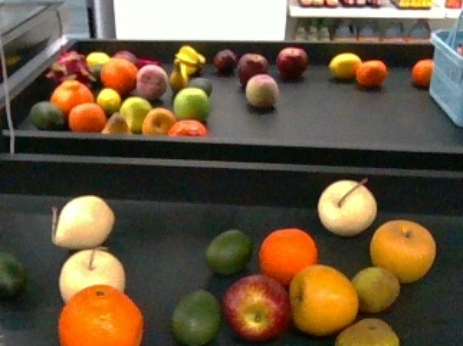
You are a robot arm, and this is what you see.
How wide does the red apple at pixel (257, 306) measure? roughly 3.1 inches
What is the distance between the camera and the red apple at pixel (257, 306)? That's 26.1 inches.
